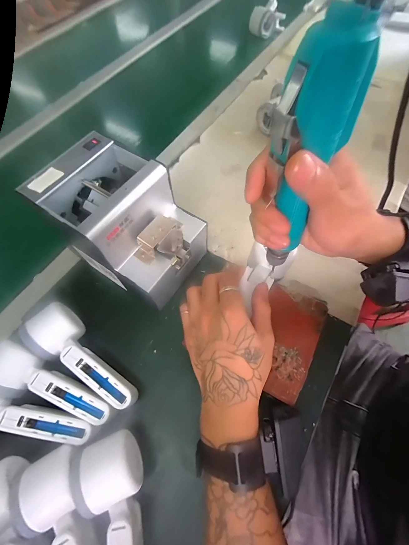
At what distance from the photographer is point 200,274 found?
1.244 ft

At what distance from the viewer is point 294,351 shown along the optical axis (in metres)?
0.29

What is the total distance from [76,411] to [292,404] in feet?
0.78

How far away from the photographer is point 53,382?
0.919 ft

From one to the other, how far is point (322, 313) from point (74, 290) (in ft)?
1.14

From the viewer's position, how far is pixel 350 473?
13.81 inches

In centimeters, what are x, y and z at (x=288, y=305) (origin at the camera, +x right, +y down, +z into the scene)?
(11.4, 4.5, 33.2)

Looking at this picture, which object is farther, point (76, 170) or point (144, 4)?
point (144, 4)

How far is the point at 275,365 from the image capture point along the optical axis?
28.3 centimetres

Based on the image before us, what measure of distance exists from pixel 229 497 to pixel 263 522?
33 millimetres

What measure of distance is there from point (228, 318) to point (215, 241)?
0.640 ft

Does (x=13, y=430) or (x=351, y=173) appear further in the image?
(x=13, y=430)

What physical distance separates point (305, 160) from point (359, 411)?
405 mm

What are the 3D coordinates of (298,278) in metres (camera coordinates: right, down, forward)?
(0.141, 0.009, 0.366)

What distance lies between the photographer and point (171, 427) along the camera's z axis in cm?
29.3

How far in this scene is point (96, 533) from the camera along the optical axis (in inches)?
9.89

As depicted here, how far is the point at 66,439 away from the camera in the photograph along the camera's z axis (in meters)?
0.26

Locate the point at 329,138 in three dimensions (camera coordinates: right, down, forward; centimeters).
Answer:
(7.5, -8.0, 14.6)

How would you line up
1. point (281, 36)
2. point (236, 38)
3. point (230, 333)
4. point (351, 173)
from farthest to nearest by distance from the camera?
point (236, 38) > point (281, 36) > point (230, 333) > point (351, 173)

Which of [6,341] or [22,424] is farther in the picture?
[6,341]

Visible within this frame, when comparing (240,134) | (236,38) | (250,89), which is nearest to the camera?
(240,134)

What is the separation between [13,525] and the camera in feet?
0.74

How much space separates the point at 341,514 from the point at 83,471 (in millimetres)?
367
